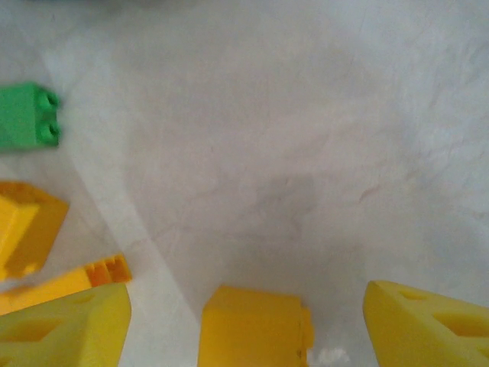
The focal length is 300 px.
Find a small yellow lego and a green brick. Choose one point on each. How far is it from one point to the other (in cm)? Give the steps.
Small yellow lego: at (33, 214), depth ≈ 13.3 cm
Green brick: at (29, 126), depth ≈ 14.7 cm
Gap across the image ≈ 4.4 cm
Depth gap = 14.7 − 13.3 = 1.4 cm
Total distance = √(gap across the image² + depth gap²) = √(4.4² + 1.4²) = 4.6 cm
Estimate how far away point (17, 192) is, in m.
0.14
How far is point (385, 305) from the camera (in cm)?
8.0
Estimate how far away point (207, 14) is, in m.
0.15
